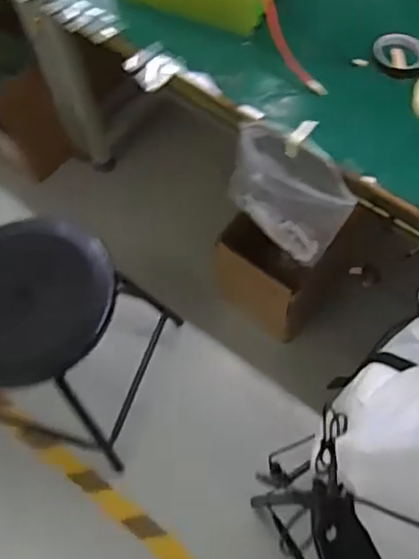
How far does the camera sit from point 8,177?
5.330 ft

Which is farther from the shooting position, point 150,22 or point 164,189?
point 164,189

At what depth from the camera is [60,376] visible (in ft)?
3.538

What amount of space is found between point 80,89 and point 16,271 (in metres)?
0.600

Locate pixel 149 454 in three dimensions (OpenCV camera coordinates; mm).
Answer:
(-122, 366, 1379)

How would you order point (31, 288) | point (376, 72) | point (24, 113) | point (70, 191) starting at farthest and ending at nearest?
point (70, 191)
point (24, 113)
point (31, 288)
point (376, 72)

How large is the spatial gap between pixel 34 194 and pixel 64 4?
75.3cm

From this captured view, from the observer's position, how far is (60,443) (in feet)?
4.623

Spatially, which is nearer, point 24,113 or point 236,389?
point 236,389

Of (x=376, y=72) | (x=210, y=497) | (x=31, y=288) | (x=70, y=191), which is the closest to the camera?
(x=376, y=72)

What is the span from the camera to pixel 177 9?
3.131 feet

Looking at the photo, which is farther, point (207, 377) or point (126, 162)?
point (126, 162)

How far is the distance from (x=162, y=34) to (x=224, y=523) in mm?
980

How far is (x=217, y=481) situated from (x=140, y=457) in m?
0.171

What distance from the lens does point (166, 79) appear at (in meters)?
0.892

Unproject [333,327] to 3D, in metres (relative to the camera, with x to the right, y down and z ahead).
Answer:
(0.268, 0.100, 1.281)

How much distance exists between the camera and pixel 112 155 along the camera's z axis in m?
1.641

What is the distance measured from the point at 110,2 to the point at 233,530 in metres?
1.058

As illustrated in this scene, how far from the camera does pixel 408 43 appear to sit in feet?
2.915

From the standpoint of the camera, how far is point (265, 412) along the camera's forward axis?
1347mm

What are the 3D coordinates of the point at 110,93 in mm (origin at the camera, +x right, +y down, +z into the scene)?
(-249, -471, 1489)

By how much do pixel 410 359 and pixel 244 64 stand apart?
1.766ft

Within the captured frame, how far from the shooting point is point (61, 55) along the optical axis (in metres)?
1.331
